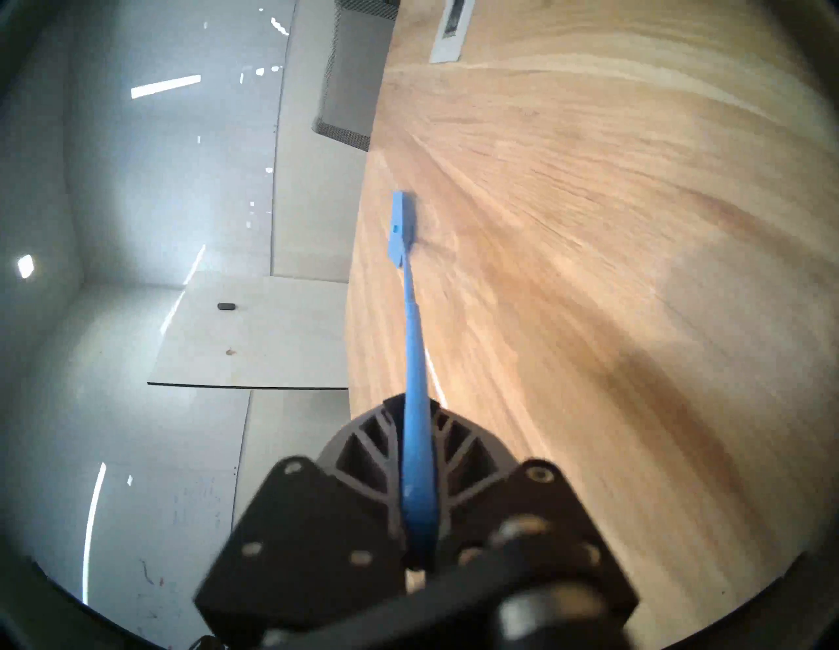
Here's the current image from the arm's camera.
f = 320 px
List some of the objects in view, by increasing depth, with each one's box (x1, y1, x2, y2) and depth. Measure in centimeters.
- white metal plate: [430, 0, 475, 63]; 34.1 cm
- gray mesh chair: [313, 0, 399, 151]; 90.7 cm
- white metal plate: [148, 272, 348, 389]; 213.4 cm

